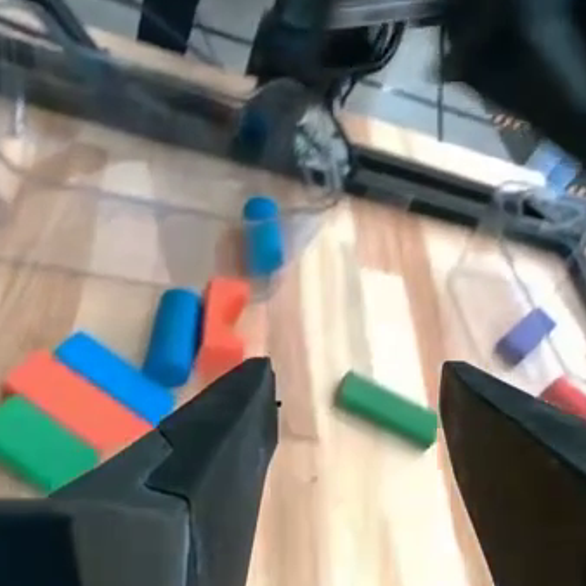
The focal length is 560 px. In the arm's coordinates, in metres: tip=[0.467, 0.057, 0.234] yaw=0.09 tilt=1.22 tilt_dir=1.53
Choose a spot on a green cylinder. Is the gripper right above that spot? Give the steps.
Green cylinder: pixel (385, 410)
Going straight down, the gripper lands: below the image
Gap right in the image ≈ 0.121 m
Gap up in the image ≈ 0.165 m
Image right, in the arm's axes = (cos(yaw), sin(yaw)) = (cos(0.09), sin(0.09)) = (0.996, 0.090)
Image up, in the arm's axes = (-sin(yaw), cos(yaw)) = (-0.090, 0.996)
Move = gap right × image right + gap up × image up = 0.121 × (0.996, 0.090) + 0.165 × (-0.090, 0.996) = (0.106, 0.175) m
Goal = tip + move = (0.467, 0.057) + (0.106, 0.175) = (0.573, 0.232) m
Length of the move = √(0.106² + 0.175²) = 0.205 m
Lined up (within 0.02 m)? 0.205 ≥ 0.02, so no
